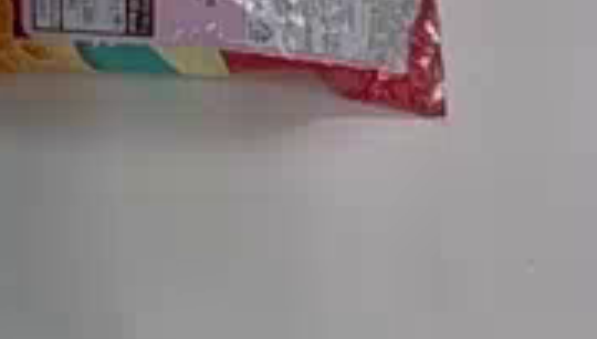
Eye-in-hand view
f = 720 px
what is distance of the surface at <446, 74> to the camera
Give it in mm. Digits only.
384
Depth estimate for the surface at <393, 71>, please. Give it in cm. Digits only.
34
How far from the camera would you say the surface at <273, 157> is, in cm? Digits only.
31
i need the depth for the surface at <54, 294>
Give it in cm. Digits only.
25
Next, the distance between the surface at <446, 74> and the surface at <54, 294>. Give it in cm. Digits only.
23
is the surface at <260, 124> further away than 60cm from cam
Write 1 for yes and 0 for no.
0
